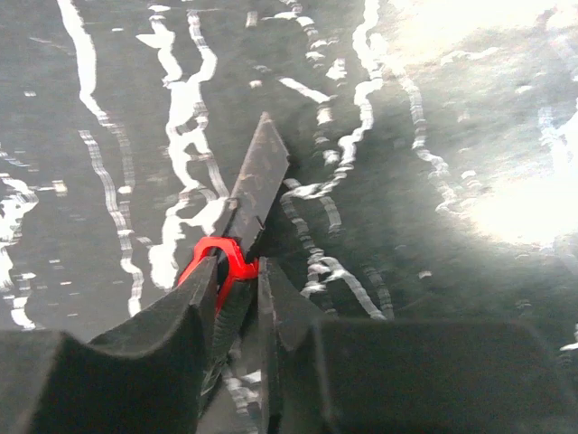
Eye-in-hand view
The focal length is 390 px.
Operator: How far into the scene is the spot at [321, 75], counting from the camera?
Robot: Depth: 0.138 meters.
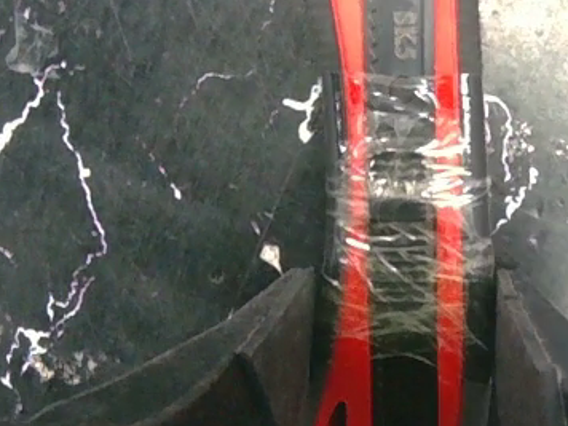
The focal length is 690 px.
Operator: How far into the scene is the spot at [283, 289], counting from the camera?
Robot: Depth: 0.134 meters.
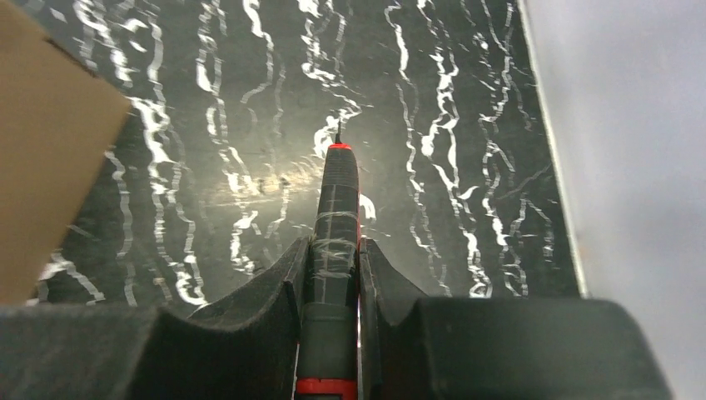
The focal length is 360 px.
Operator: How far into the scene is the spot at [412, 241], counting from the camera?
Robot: Depth: 0.360 meters.
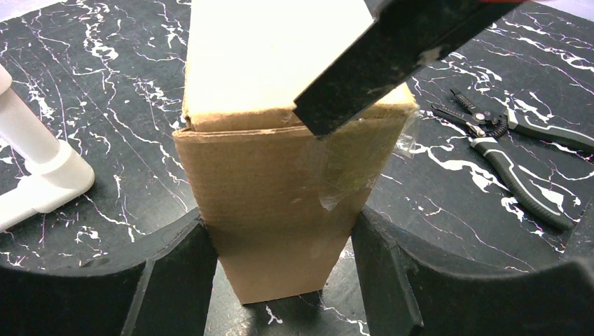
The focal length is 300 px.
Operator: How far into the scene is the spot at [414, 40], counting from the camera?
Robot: Depth: 0.052 meters.
